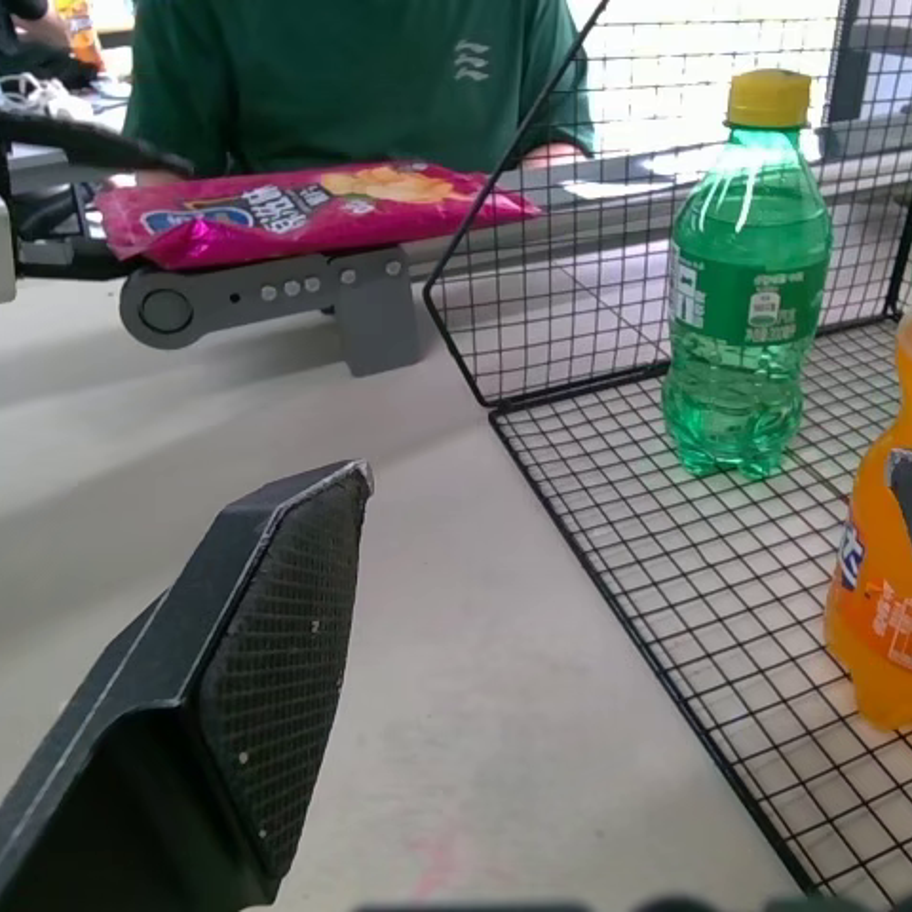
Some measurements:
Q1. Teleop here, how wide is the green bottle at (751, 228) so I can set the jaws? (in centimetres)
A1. Maybe 6.2cm.

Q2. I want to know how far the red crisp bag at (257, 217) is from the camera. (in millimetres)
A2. Looks like 391mm.

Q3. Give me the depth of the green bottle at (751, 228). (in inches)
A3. Somewhere near 11.5in.

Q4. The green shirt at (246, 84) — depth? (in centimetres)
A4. I'd estimate 80.3cm.

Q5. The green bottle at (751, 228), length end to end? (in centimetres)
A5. About 16.5cm, I think.

